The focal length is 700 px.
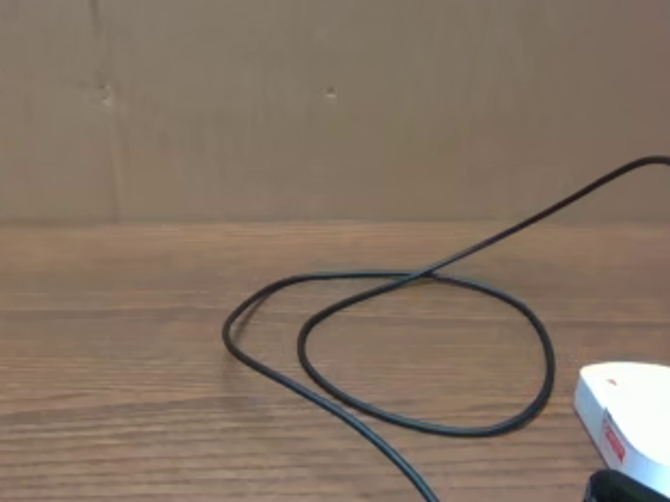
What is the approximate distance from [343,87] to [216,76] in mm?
107

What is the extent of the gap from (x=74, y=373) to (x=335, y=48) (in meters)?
0.33

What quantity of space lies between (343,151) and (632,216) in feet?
0.85

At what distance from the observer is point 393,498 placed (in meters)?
0.34

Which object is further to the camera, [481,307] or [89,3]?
[89,3]

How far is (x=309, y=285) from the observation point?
1.731 ft

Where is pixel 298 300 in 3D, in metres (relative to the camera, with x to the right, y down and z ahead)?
(-0.028, 0.036, 0.507)

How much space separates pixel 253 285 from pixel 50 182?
0.764ft

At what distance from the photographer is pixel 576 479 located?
1.169ft

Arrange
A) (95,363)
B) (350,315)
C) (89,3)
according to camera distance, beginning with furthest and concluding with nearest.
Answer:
1. (89,3)
2. (350,315)
3. (95,363)

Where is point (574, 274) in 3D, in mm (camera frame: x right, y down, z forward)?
(176, 18, 551)

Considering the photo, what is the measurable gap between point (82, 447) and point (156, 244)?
25.3 cm

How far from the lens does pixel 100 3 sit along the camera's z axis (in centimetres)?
54.9

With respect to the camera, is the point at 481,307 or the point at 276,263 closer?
the point at 481,307

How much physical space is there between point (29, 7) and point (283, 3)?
210 mm

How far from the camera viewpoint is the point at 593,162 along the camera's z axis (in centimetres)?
62.5

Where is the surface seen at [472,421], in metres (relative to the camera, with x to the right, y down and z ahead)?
(0.073, 0.092, 0.393)

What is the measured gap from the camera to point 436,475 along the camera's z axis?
354 millimetres

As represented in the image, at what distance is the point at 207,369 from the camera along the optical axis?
42.7 cm

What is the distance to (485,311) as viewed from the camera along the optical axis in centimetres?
49.8

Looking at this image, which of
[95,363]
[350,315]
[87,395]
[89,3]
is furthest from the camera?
[89,3]

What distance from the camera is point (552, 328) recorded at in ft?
1.58
